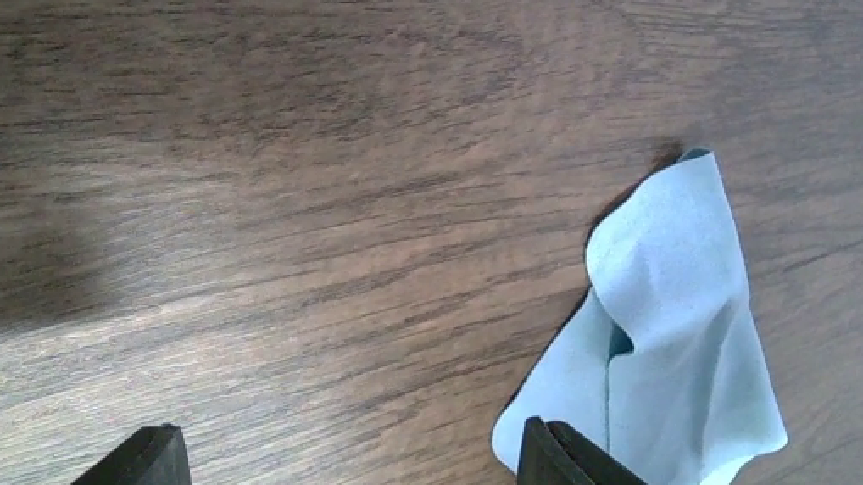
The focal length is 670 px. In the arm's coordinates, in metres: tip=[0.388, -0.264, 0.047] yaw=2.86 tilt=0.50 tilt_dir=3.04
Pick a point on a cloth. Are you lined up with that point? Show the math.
Cloth: pixel (655, 370)
Spot straight below the gripper: (259, 340)
Gap right in the image ≈ 0.119 m
Gap up in the image ≈ -0.043 m
Image right, in the arm's axes = (cos(yaw), sin(yaw)) = (cos(2.86), sin(2.86)) = (-0.961, 0.278)
Image up, in the arm's axes = (-sin(yaw), cos(yaw)) = (-0.278, -0.961)
Move = gap right · image right + gap up · image up = 0.119 · (-0.961, 0.278) + (-0.043) · (-0.278, -0.961) = (-0.102, 0.074) m
Target = tip + move = (0.388, -0.264) + (-0.102, 0.074) = (0.286, -0.190) m
Distance to move = √((-0.102)² + 0.074²) = 0.126 m
Lined up (within 0.02 m)? 0.126 ≥ 0.02, so no
